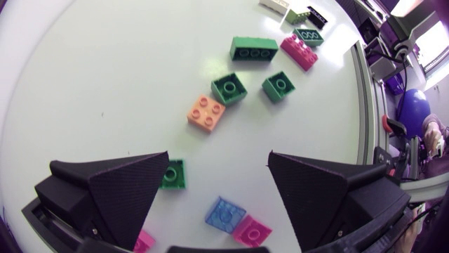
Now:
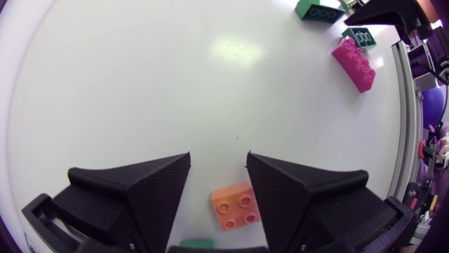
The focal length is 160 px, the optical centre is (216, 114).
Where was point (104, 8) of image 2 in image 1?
[127, 10]
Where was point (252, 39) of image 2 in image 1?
[222, 35]
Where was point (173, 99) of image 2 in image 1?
[170, 63]
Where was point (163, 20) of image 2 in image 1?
[169, 22]
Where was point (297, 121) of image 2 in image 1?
[248, 80]
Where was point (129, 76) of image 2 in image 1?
[143, 50]
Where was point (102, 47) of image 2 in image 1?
[125, 33]
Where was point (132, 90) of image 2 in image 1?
[144, 57]
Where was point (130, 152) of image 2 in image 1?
[136, 93]
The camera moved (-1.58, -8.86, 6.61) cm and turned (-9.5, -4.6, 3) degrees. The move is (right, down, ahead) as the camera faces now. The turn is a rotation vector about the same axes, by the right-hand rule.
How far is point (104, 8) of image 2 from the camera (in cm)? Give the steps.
In image 1: (127, 10)
Lens distortion: too large to triangulate
Depth by eye ≈ 15.0 cm
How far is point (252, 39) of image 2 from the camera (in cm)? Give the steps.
In image 1: (222, 35)
Lens distortion: too large to triangulate
Depth by eye ≈ 14.0 cm
